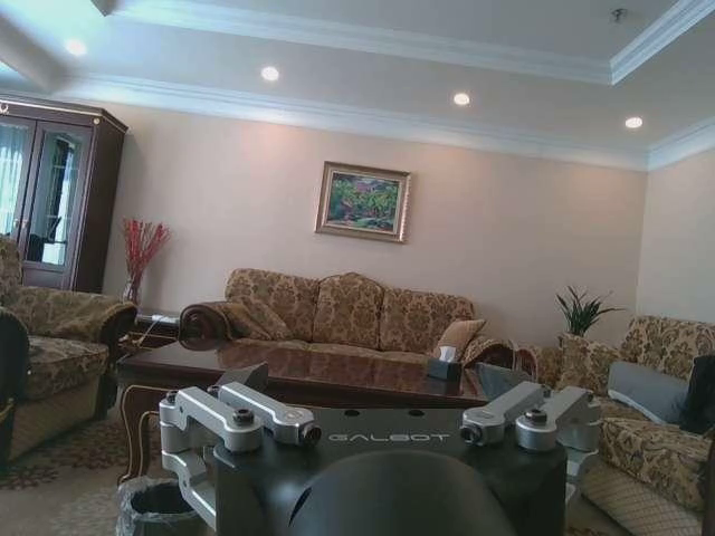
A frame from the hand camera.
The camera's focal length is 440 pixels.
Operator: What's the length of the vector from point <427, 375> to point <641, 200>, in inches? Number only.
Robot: 126.9
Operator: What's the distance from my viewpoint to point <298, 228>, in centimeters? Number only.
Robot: 393.4
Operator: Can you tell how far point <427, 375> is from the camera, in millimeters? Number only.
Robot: 2165
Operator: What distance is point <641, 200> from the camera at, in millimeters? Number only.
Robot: 4049
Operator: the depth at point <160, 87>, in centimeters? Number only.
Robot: 391.9
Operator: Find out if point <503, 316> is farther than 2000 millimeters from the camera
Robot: yes
